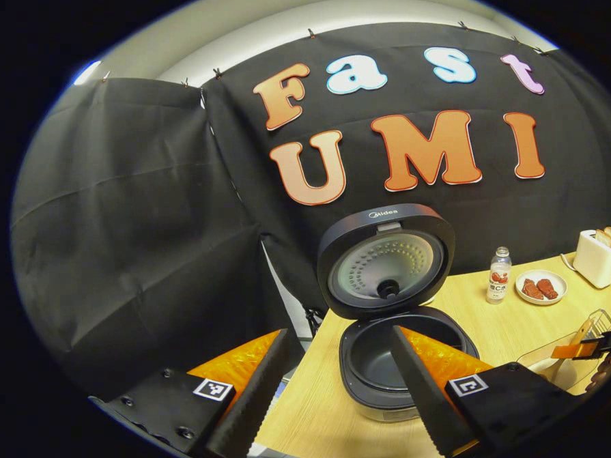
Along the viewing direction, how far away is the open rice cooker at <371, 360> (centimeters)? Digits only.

39.8

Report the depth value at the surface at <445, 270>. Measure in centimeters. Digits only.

33.5

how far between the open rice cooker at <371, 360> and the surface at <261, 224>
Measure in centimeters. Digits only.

89.5

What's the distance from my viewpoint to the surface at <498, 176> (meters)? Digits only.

0.529

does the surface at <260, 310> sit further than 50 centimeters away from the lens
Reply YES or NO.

YES

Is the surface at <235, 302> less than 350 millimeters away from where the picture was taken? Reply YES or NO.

NO

